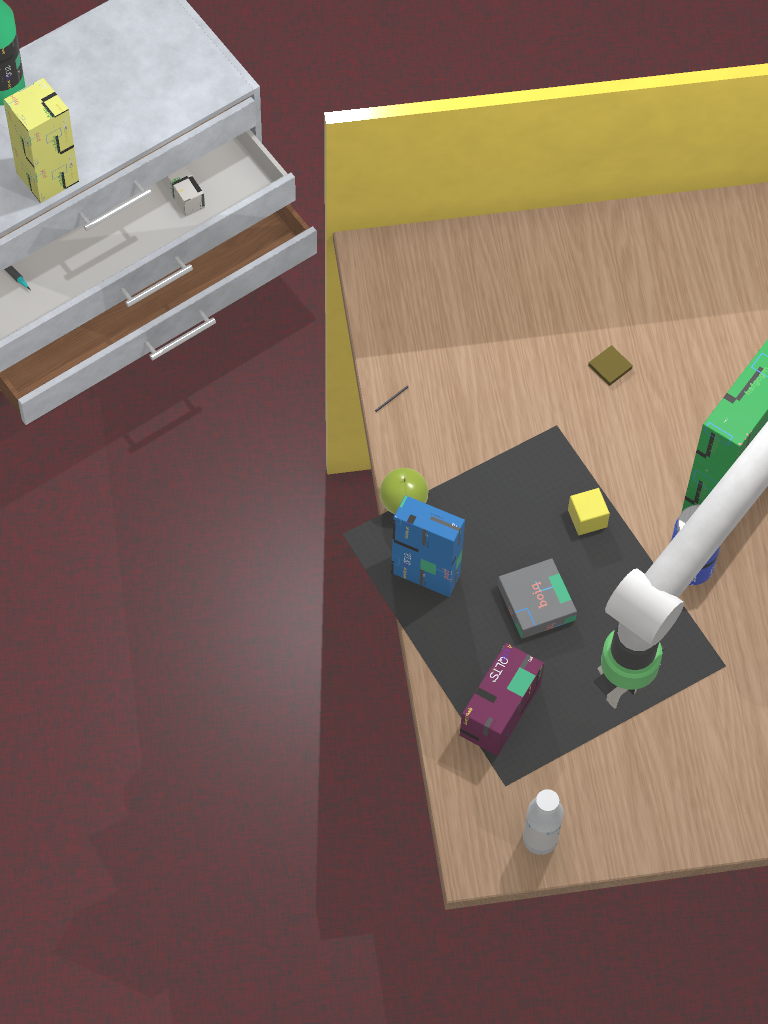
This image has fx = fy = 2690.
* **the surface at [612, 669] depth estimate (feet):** 10.6
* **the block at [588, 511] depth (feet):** 12.4
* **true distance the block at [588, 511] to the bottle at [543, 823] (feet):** 1.7
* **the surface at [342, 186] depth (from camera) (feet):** 13.0
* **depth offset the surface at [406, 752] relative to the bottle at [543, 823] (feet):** 3.2
